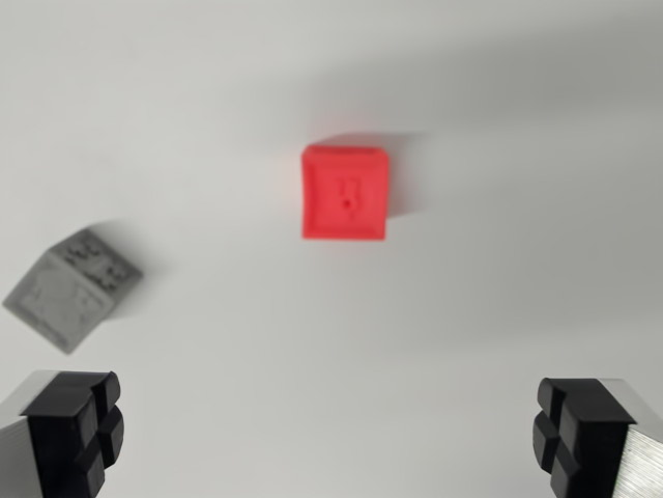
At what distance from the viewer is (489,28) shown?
34.2 cm

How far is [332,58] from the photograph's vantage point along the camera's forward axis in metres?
0.349

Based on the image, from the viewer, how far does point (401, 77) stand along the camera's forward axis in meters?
0.352

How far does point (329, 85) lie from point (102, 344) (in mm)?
265

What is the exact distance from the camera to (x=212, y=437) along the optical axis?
439 mm

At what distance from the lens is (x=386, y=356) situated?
414 millimetres

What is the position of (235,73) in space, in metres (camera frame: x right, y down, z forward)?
(-0.070, -0.119, 0.353)

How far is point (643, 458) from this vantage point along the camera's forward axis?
87mm

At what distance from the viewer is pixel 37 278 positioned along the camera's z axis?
1.127 feet

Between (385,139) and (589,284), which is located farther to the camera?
(589,284)

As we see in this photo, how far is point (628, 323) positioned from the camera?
1.321 ft

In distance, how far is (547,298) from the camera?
39.8 cm

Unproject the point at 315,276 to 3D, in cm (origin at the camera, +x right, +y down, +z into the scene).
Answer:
(-1.9, 2.0, 39.5)

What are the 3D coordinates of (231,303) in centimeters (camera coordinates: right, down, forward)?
(-8.3, 4.0, 40.2)

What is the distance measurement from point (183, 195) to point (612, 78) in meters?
0.304

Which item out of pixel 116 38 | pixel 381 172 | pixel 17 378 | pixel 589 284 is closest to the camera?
pixel 381 172

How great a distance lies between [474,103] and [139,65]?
8.92 inches

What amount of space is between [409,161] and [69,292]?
24.4 cm

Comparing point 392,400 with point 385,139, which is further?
point 392,400

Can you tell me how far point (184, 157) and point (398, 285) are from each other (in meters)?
0.181

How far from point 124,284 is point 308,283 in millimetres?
130

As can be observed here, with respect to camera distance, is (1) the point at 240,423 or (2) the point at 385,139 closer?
(2) the point at 385,139

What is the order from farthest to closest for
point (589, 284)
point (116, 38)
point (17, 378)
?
1. point (17, 378)
2. point (589, 284)
3. point (116, 38)
